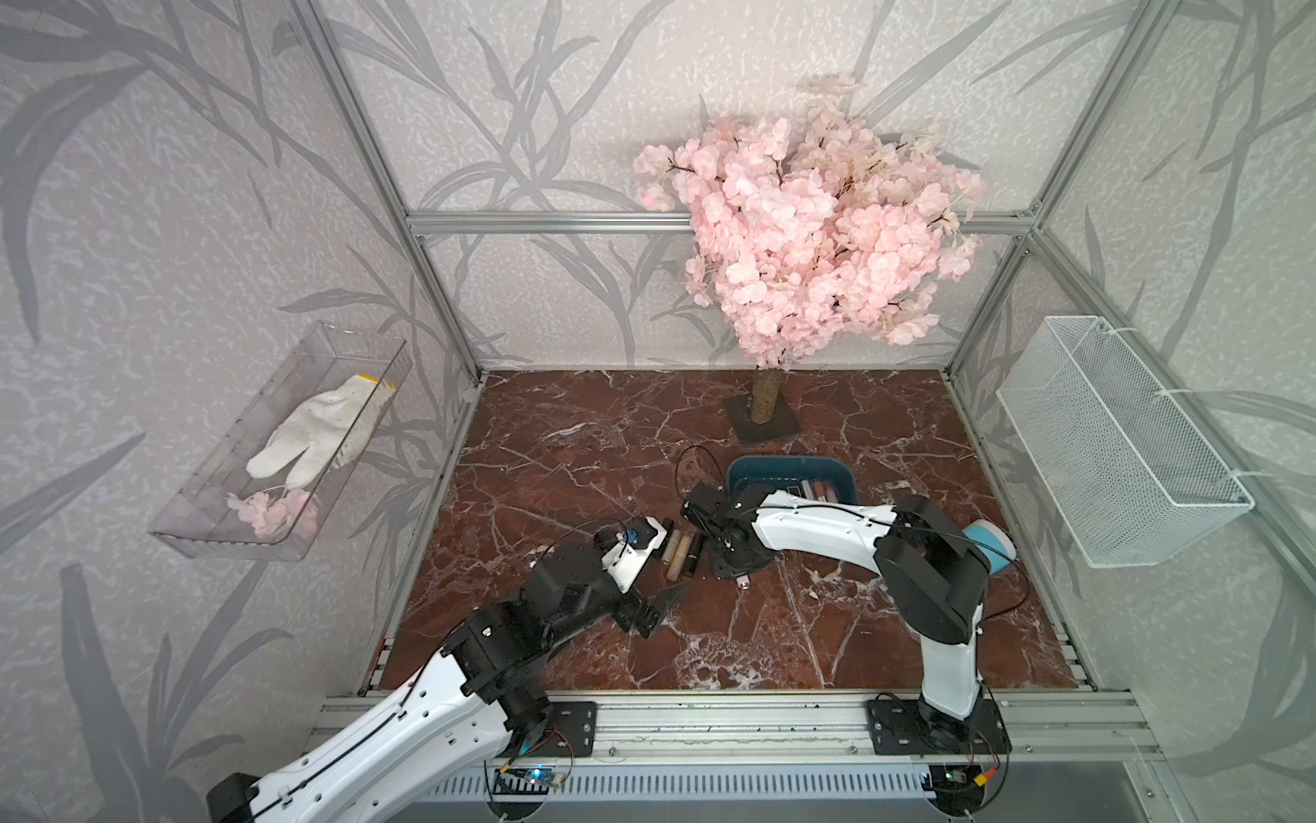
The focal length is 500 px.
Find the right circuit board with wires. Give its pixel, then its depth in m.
(959, 789), 0.721 m
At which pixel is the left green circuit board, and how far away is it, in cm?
(537, 779), 71.0 cm
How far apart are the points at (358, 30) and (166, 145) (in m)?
0.344
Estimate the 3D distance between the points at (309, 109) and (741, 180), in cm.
68.3
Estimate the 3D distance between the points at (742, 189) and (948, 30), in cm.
49.7
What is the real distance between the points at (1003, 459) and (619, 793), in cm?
96.9
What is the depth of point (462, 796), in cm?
70.4
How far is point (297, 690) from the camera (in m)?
0.734
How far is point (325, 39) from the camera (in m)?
0.735
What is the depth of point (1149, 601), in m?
0.756
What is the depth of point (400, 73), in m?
0.787
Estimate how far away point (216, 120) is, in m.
0.606
